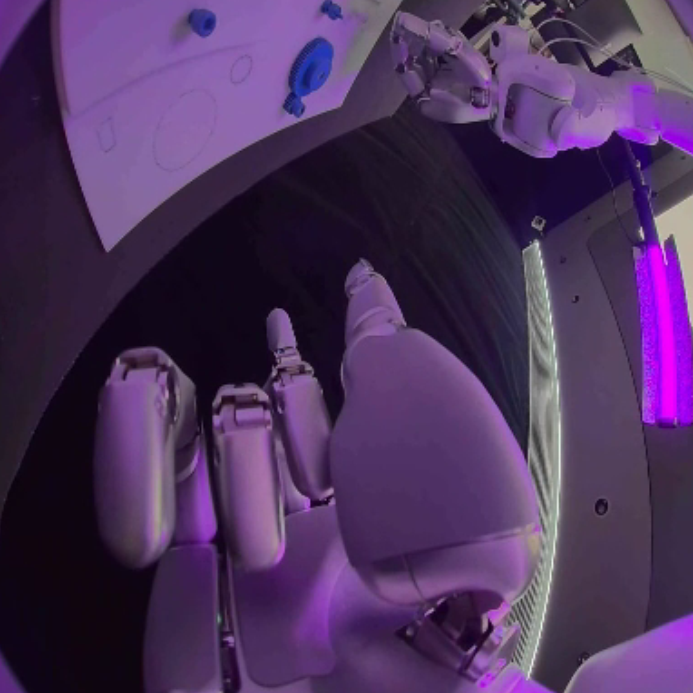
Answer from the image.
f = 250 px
Between the spot at pixel (155, 196) and the spot at pixel (229, 167), the one lying at greater depth is the spot at pixel (229, 167).
Along the camera's viewing axis, the spot at pixel (171, 155) is 152 mm out.
Of the spot at pixel (242, 160) and the spot at pixel (320, 104), the camera is farther from the spot at pixel (320, 104).
Depth comparison of the spot at pixel (234, 127) and the spot at pixel (294, 140): the farther is the spot at pixel (294, 140).
